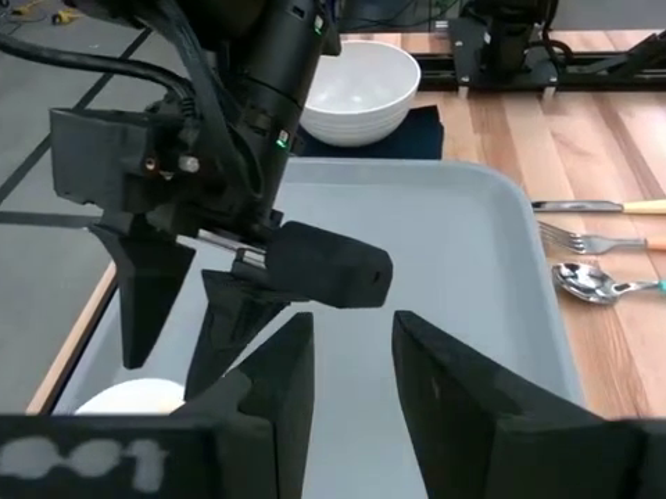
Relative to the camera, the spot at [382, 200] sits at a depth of 46.3 cm.
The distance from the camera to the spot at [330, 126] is 46.9 cm.
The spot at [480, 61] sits 60.9 cm from the camera.
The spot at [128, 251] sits 22.5 cm from the camera.
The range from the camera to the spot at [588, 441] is 4.3 cm.
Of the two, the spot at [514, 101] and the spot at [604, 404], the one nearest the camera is the spot at [604, 404].
